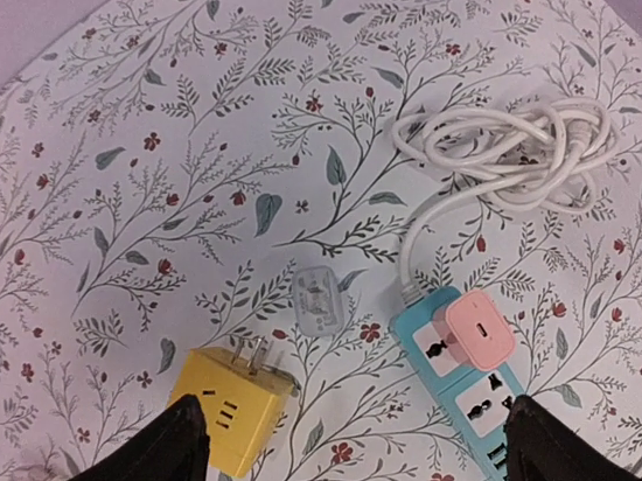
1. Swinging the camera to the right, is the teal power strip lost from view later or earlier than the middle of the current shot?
later
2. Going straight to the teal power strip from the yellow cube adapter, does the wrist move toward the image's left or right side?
right
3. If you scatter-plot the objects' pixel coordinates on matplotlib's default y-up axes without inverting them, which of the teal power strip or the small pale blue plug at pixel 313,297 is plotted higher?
the teal power strip
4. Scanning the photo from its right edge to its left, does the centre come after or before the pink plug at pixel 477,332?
after
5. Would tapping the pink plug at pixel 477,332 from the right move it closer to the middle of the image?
yes
